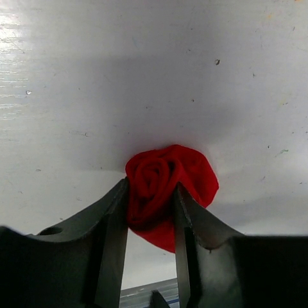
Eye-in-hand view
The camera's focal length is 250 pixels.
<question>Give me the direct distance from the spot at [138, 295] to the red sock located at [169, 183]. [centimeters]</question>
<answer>25.0 cm</answer>
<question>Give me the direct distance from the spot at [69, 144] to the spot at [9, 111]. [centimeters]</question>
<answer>3.2 cm</answer>
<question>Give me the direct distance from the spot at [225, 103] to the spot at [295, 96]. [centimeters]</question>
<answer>4.7 cm</answer>
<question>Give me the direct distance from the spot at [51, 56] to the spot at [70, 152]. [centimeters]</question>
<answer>5.4 cm</answer>
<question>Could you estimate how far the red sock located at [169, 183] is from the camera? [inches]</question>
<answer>5.5 in</answer>
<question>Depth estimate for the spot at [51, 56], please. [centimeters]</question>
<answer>10.3 cm</answer>
